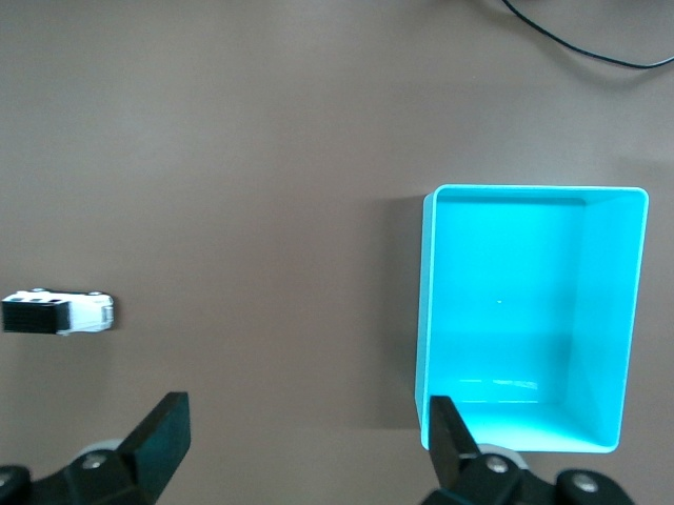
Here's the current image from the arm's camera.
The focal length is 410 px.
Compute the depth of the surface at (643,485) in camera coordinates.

About 608 millimeters.

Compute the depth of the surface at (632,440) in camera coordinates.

About 598 millimeters.

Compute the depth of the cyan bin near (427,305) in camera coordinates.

About 483 millimeters.

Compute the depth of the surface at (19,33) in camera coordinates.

About 521 millimeters.

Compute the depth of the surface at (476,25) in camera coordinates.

About 519 millimeters.

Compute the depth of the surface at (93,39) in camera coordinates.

About 522 millimeters.

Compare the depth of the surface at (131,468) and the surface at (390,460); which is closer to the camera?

The surface at (131,468).

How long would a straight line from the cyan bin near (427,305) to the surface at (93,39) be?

About 543 millimeters.

